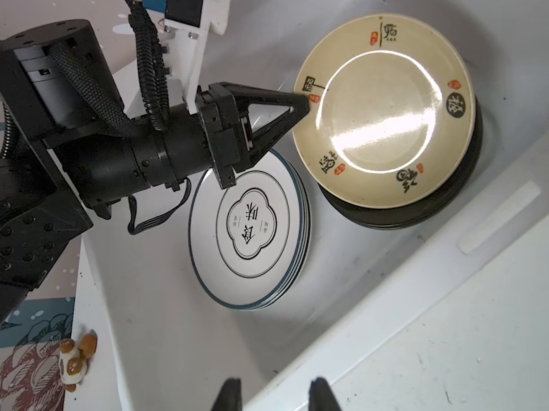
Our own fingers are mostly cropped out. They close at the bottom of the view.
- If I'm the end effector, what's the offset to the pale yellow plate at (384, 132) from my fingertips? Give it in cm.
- 10.1 cm right / 0.4 cm up / 22.9 cm forward
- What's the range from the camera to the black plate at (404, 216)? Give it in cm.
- Approximately 29.2 cm
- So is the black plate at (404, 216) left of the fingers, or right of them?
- Right
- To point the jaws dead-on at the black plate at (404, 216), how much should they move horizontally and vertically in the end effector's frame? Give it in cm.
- 11.6 cm right / 5.5 cm down
